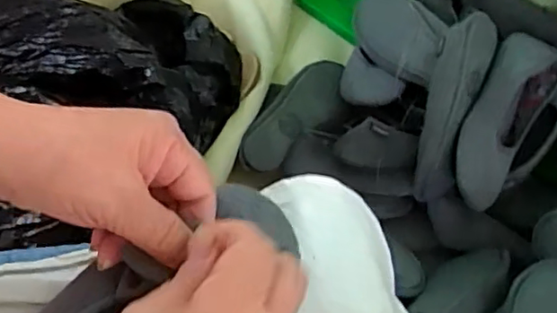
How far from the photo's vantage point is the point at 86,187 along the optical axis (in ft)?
0.913

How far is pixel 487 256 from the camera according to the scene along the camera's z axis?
29.60 inches

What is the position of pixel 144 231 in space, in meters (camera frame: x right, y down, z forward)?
(-0.065, 0.036, 0.293)

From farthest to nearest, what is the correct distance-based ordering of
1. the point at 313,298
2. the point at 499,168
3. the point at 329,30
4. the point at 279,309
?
the point at 329,30
the point at 499,168
the point at 313,298
the point at 279,309

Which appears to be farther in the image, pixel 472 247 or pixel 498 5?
pixel 498 5

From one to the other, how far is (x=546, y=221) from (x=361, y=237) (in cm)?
41.6

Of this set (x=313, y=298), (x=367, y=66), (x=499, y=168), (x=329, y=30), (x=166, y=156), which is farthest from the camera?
(x=329, y=30)

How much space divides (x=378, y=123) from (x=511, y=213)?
234 mm

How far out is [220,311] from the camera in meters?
0.255

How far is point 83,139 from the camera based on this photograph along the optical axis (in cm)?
28.5

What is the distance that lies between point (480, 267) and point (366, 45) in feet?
1.170

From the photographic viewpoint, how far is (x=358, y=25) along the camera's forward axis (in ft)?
2.928

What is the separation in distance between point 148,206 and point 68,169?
4.1cm

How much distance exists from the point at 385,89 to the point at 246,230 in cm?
62.4

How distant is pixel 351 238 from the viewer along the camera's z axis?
1.295 ft

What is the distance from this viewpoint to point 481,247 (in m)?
0.782

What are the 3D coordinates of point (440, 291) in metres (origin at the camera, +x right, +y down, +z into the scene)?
(0.192, 0.159, 0.718)

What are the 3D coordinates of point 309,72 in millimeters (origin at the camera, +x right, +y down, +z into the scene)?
(45, -124, 893)

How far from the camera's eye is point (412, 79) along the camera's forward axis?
0.861 meters

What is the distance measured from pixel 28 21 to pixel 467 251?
58.8 centimetres

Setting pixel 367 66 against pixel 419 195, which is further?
pixel 367 66

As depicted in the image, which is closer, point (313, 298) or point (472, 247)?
point (313, 298)

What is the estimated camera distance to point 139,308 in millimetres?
271
